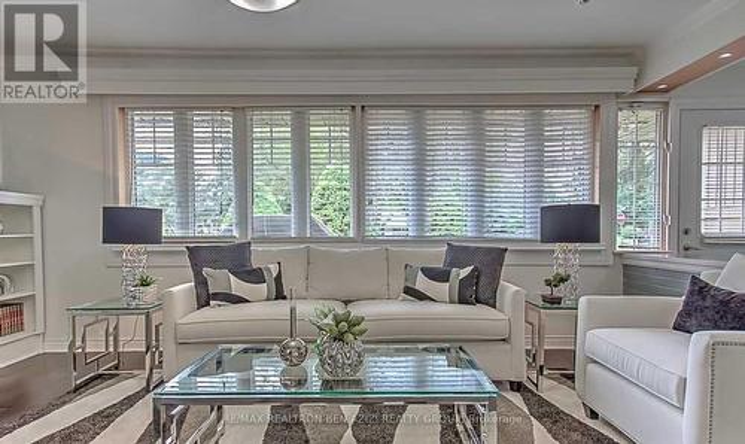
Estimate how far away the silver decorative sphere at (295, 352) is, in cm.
254.7
